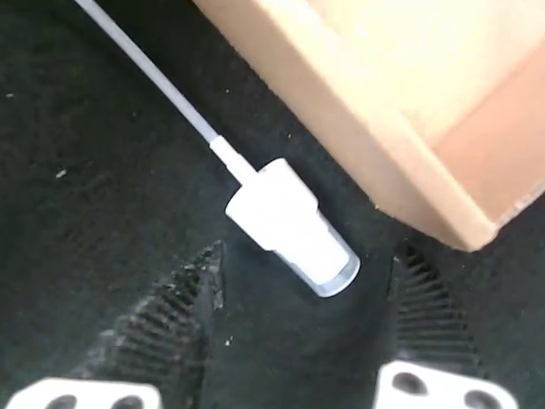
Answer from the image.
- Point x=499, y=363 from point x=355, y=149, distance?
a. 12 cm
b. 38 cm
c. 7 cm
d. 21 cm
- a
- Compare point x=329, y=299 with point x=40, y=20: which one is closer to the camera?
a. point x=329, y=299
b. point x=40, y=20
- b
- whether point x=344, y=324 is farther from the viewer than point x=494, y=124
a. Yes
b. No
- a
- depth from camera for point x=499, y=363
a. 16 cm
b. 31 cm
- a
